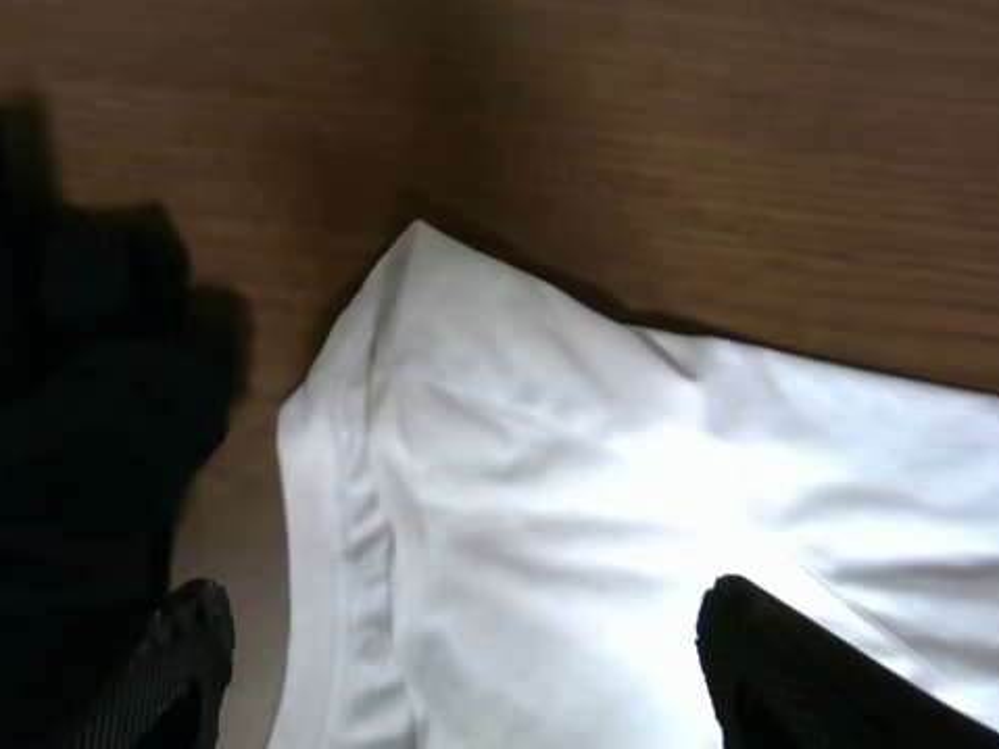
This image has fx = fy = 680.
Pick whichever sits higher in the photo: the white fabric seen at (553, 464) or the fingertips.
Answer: In the photo, the white fabric seen at (553, 464) appears higher than the fingertips.
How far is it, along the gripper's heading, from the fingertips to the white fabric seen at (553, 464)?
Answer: Roughly 13.1 centimeters.
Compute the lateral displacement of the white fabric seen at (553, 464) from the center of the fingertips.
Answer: 3.1 centimeters to the right, more or less.
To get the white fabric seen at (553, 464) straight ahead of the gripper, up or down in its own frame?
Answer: Go down.
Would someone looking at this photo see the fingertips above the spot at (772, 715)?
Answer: Yes.
